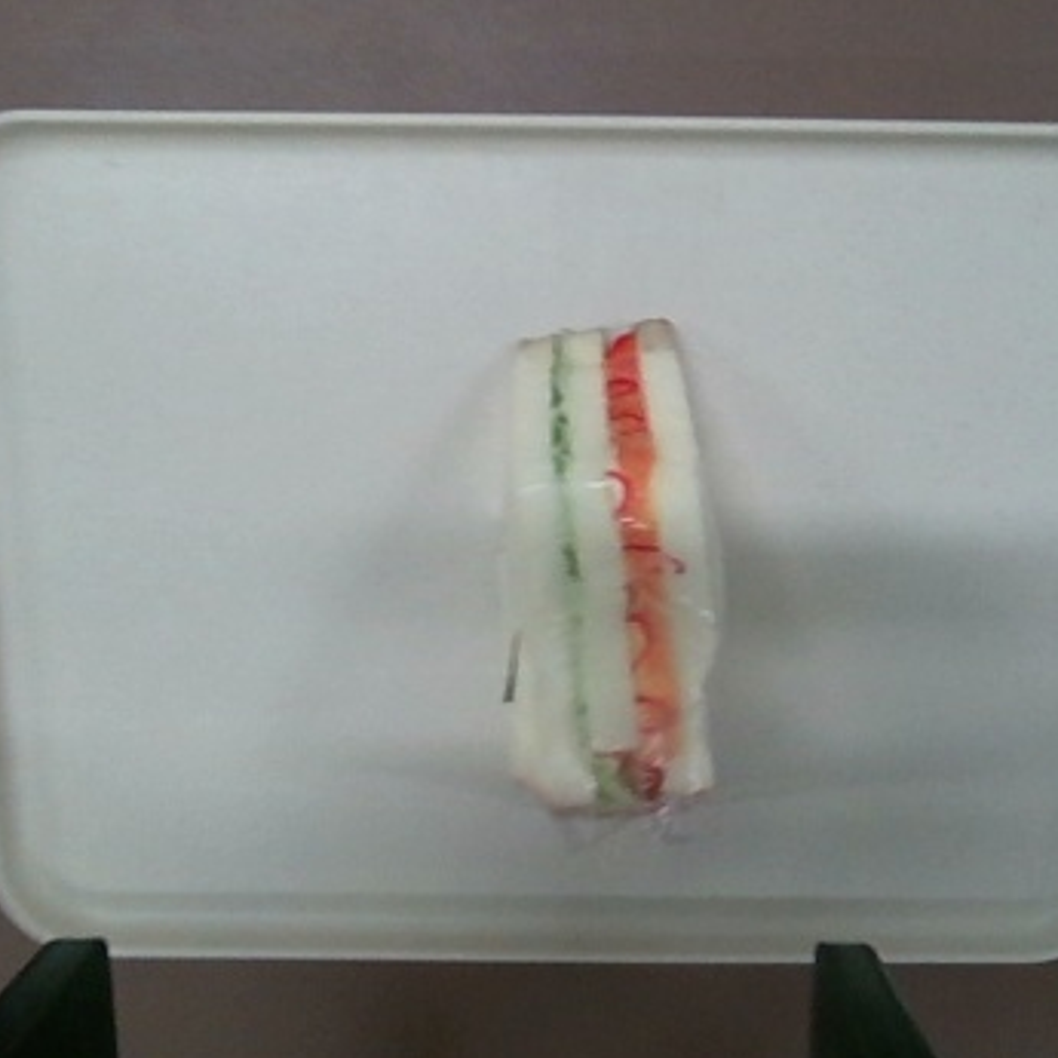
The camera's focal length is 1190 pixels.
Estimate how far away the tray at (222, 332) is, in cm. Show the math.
Physical size: about 26.9 cm
Edge pixels: (560, 957), (571, 120)
Size in pixels = sqrt((571 - 560)^2 + (957 - 120)^2) = 837 px
Depth = focal length * physical size / size in pixels = 1190 * 26.9 / 837 = 38.2 cm
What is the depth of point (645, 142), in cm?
34.6
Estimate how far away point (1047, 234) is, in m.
0.351
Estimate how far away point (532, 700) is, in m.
0.301
